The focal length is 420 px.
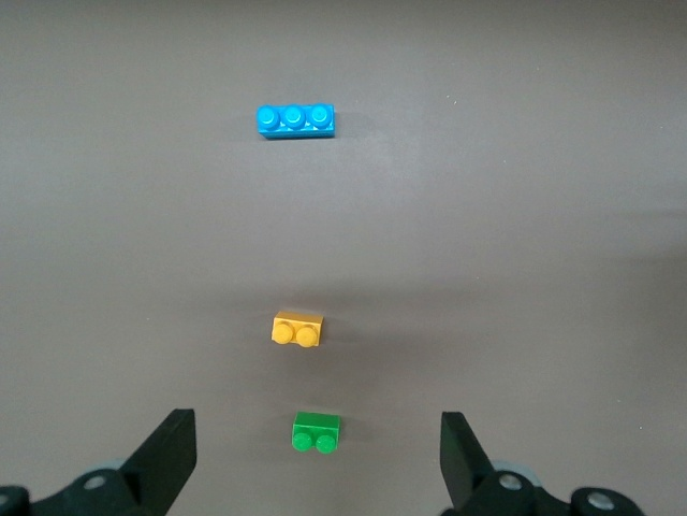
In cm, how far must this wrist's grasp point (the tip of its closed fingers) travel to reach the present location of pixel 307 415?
46.1

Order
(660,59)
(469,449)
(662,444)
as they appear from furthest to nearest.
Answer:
(662,444) → (660,59) → (469,449)

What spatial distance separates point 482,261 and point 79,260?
55.8cm

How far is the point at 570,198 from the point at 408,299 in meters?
0.257

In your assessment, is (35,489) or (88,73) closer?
(88,73)

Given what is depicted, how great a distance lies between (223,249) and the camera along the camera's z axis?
1.874 ft

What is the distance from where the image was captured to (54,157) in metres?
0.557

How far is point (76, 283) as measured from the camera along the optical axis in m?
0.580

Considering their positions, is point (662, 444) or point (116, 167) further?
point (662, 444)

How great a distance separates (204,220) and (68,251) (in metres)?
0.198

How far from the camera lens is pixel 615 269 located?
1.866ft

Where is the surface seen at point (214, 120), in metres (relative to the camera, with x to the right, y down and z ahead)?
(-0.176, -0.188, 0.549)

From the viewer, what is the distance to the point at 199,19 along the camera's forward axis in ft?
1.745

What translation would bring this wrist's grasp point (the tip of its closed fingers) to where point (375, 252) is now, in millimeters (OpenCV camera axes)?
(49, -77, 406)

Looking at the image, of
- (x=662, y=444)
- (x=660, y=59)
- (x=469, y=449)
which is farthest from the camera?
(x=662, y=444)

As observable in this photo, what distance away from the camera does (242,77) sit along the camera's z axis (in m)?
0.541

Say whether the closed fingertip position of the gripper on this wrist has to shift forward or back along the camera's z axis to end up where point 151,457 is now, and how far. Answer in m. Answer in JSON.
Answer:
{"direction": "back", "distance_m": 0.043}

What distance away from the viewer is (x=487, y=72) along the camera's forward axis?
0.537 meters

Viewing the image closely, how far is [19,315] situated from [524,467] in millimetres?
762

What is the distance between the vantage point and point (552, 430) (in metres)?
0.602

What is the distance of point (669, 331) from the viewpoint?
0.579 m

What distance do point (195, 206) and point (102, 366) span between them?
0.271 meters

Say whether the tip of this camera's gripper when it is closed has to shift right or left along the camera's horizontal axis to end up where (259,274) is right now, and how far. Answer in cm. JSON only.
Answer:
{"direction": "left", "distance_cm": 11.1}

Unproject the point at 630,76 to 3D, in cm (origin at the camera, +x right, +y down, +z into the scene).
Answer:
(36.9, -24.1, 53.6)

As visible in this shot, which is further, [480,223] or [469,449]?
[480,223]

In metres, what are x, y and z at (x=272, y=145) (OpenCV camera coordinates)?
(-0.099, -0.155, 0.552)

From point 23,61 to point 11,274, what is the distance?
0.285m
